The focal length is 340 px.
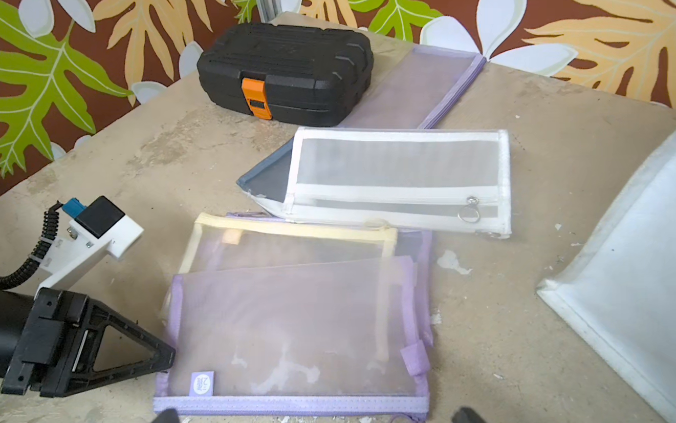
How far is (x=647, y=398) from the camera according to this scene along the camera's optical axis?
0.819 ft

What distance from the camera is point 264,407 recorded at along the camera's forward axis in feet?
0.872

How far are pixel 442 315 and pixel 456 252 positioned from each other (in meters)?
0.066

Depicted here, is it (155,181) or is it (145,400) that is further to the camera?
(155,181)

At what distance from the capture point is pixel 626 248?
230mm

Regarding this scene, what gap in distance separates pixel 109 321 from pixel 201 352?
0.084 meters

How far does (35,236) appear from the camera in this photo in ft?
1.358

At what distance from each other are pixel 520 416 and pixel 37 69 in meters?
0.716

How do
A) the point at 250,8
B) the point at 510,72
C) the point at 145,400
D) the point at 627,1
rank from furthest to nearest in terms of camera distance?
the point at 250,8 > the point at 510,72 > the point at 627,1 > the point at 145,400

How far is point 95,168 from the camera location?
0.486m

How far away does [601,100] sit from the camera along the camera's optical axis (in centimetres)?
45.9

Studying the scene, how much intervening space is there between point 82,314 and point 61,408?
12.3 cm

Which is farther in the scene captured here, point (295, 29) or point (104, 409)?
point (295, 29)

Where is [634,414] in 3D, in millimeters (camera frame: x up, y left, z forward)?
(-132, -205, 247)

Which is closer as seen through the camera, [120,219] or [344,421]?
[344,421]

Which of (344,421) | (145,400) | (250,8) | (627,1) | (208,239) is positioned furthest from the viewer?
(250,8)

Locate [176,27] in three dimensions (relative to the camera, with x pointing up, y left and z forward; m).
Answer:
(0.317, 0.302, 0.641)

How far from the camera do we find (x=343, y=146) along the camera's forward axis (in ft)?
1.249

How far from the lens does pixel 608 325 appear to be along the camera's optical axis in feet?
0.866

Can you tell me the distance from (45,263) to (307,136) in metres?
0.265

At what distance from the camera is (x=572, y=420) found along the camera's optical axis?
0.812 ft

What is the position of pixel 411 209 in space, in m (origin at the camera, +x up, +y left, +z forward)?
(0.001, -0.070, 0.341)

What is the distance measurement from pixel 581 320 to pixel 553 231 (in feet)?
0.302
